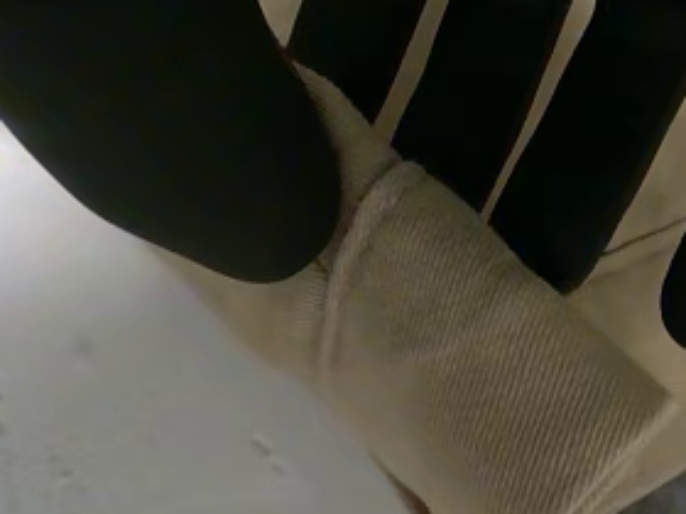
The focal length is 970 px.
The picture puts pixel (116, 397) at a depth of 6 inches.
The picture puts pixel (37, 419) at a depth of 6 inches.
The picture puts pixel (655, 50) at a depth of 5 inches.
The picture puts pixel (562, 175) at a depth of 5 inches.
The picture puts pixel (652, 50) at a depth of 5 inches.
